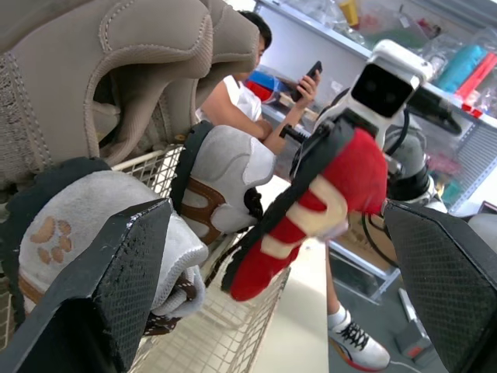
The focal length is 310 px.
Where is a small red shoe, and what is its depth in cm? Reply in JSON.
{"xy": [340, 178], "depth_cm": 18.4}
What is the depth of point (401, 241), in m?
0.093
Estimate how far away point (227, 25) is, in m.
0.199
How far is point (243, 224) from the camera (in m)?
0.237
